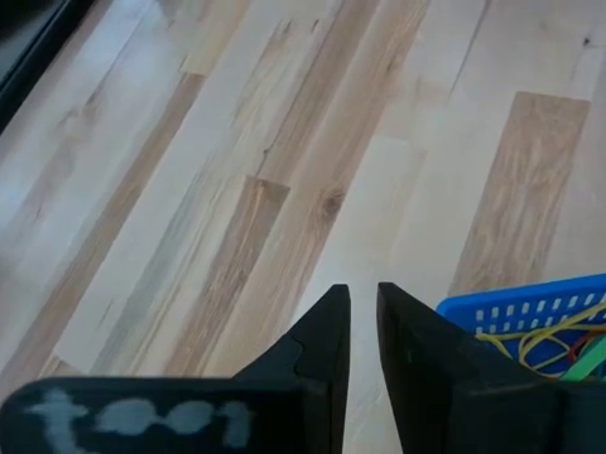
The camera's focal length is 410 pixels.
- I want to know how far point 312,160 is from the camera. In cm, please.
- 31.2 centimetres
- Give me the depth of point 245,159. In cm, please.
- 33.3 centimetres
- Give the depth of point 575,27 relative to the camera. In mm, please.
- 281 millimetres
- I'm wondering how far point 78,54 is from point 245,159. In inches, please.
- 11.0 inches
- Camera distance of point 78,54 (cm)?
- 46.9 centimetres
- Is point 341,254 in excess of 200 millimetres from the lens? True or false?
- True
